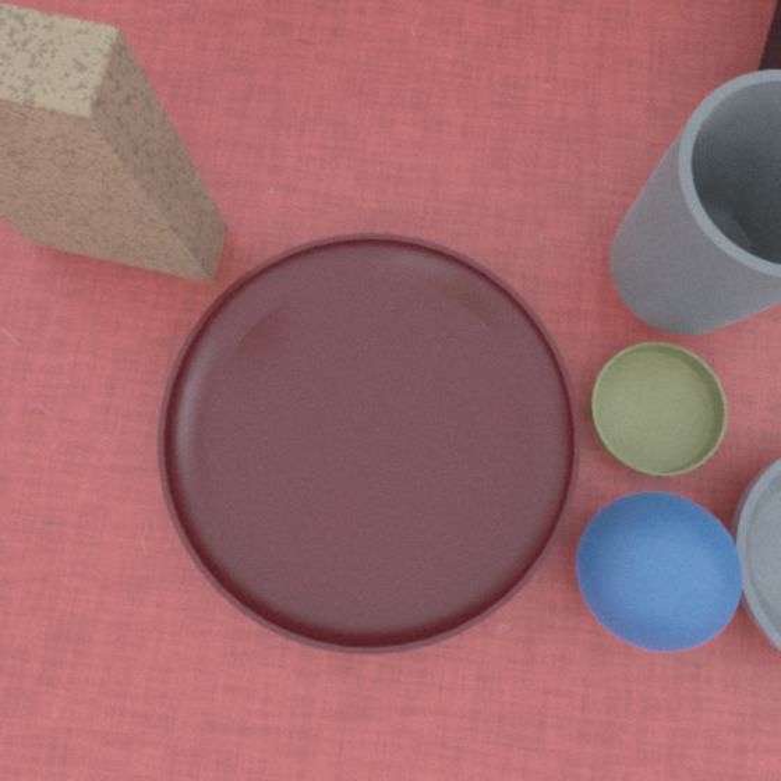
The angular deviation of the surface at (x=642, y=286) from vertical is 4°.
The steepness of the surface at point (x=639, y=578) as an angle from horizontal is 34°.
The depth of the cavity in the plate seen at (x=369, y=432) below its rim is 1.1 centimeters.
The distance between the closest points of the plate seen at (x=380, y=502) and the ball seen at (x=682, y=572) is 0.8 centimeters.
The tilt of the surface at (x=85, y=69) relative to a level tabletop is 0°.
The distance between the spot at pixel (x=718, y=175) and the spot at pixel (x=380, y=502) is 19.4 centimeters.
